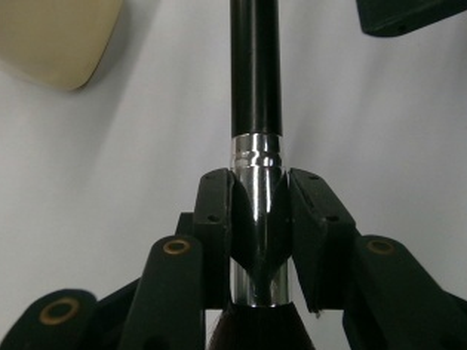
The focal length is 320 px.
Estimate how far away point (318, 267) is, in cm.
7.3
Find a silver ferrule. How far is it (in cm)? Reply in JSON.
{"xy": [257, 160], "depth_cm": 8.7}
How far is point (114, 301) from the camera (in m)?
0.066
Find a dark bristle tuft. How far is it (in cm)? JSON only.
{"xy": [257, 331], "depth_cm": 7.9}
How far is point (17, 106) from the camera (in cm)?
21.2
